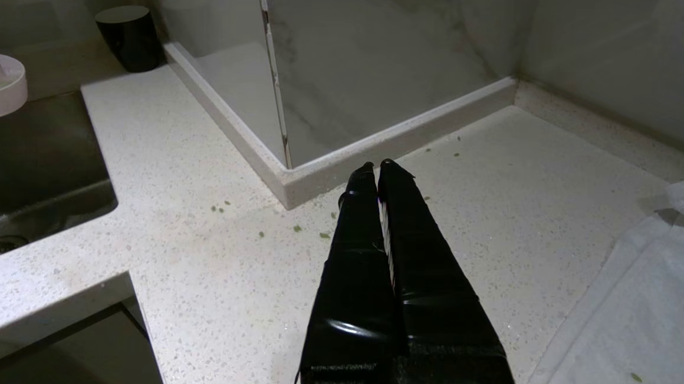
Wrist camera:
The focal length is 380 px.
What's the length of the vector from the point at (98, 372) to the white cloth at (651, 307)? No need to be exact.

Approximately 0.61 m

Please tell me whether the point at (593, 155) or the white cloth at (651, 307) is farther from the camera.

The point at (593, 155)

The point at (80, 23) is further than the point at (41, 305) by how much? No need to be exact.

Approximately 0.37 m

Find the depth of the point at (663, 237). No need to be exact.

Approximately 0.38 m

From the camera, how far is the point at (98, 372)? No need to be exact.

Approximately 0.47 m

